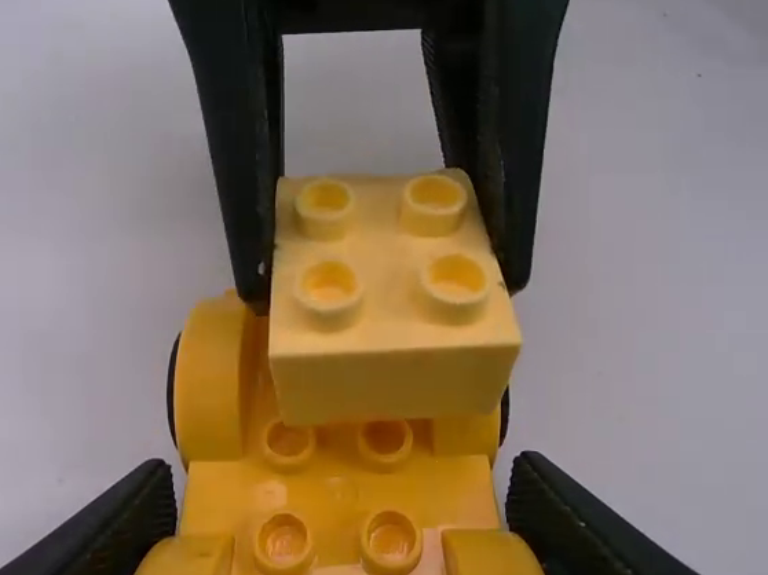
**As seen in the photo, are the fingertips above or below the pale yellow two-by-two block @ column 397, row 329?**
below

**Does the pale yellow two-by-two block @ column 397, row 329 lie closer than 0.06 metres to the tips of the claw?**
yes

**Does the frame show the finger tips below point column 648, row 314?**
yes

